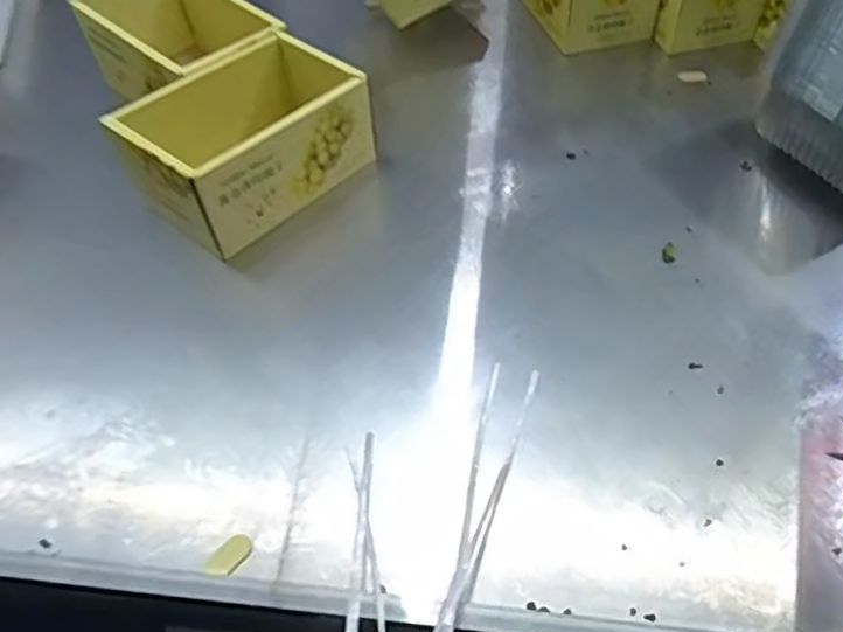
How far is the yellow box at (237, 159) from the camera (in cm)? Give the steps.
Edge pixels: (146, 200), (363, 72)
True size ≈ 27.0 cm
Size in pixels = √((363 - 146)² + (200 - 72)²) = 252 px
Focal length ≈ 690 px
Distance = focal length · true size / size in pixels = 690 · 27.0 / 252 = 73.9 cm
